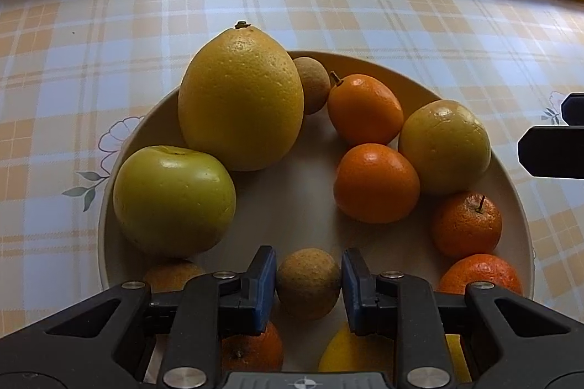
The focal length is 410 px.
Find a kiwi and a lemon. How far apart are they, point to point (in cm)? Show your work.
Kiwi: at (309, 275), depth ≈ 13.5 cm
Lemon: at (241, 98), depth ≈ 15.9 cm
Difference across the image ≈ 6.8 cm
Depth difference = 15.9 - 13.5 = 2.4 cm
Total distance = √(difference across the image² + depth difference²) = √(6.8² + 2.4²) = 7.2 cm
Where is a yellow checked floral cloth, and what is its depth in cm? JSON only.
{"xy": [8, 98], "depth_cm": 19.5}
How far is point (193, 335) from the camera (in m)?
0.073
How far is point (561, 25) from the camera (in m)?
0.367
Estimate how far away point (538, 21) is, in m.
0.356
